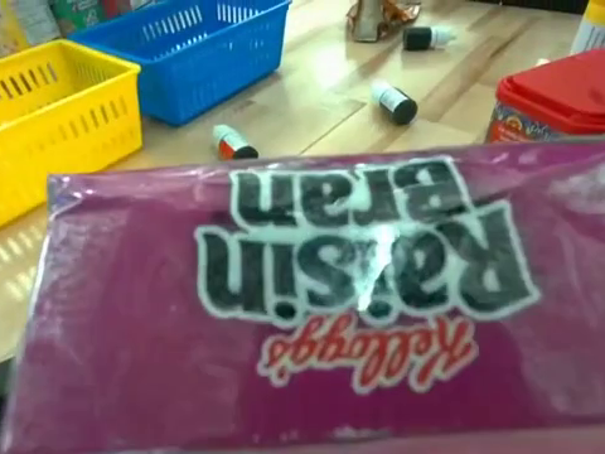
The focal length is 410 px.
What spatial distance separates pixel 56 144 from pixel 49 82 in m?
0.10

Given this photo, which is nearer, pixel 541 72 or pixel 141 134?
pixel 541 72

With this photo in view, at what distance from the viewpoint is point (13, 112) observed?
0.958ft

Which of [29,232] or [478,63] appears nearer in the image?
[29,232]

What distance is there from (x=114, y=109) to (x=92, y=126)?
1.7 centimetres

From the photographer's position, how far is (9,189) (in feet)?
0.75

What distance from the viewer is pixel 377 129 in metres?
0.29

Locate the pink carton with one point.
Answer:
[352, 303]

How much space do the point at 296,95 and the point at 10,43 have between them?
0.828ft

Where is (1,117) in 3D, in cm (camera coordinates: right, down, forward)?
(-21.8, -7.9, 28.7)

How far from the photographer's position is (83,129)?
0.807ft

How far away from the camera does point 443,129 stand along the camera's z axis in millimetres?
287

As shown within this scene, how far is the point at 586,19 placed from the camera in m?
0.26

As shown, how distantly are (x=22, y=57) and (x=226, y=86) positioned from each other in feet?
0.48

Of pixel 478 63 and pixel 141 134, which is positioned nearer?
pixel 141 134

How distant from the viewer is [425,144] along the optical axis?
0.28m

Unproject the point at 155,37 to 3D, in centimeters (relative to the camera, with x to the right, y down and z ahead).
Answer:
(-12.9, -16.6, 35.3)

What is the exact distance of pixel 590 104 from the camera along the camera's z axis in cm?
14.5
